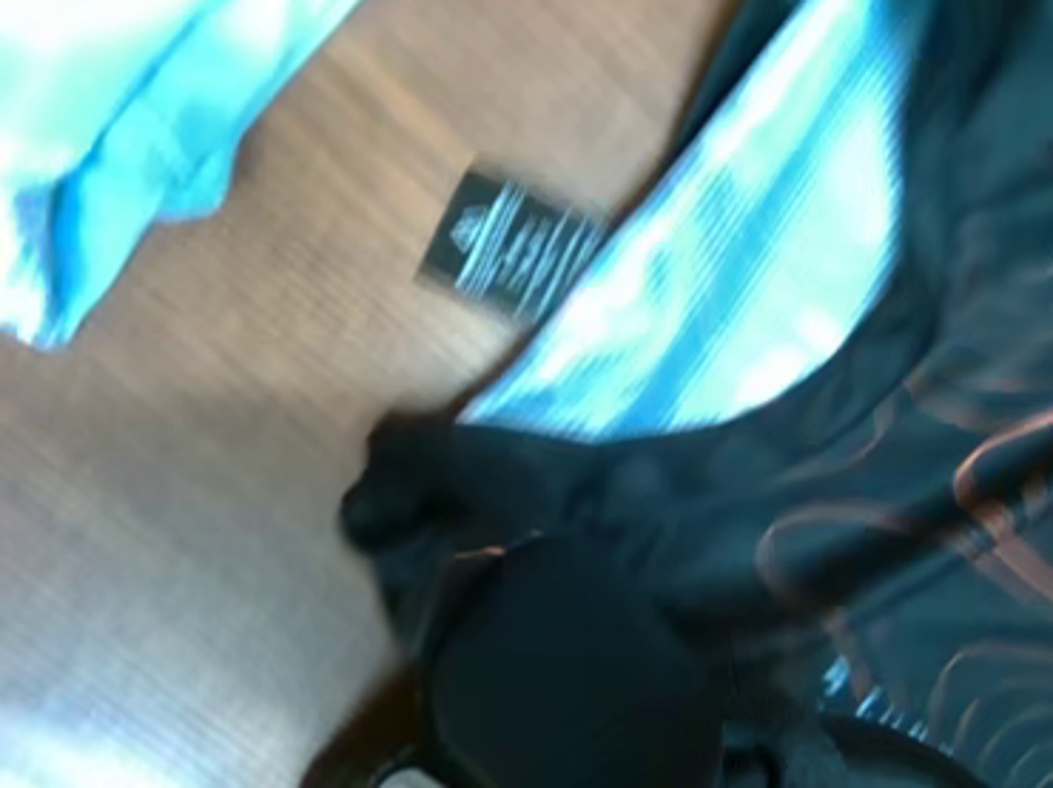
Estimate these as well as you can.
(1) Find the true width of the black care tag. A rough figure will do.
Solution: 0.03 metres.
